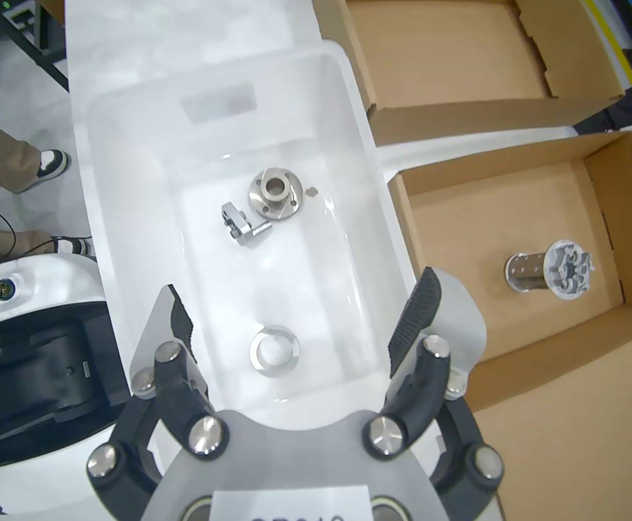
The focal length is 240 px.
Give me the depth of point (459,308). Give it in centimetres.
8.3 centimetres
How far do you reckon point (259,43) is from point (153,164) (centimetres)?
19.4 centimetres
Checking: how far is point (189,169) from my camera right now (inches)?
9.9 inches
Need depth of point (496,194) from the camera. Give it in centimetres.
28.0 centimetres
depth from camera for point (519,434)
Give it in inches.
7.3 inches
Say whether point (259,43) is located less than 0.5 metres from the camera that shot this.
yes
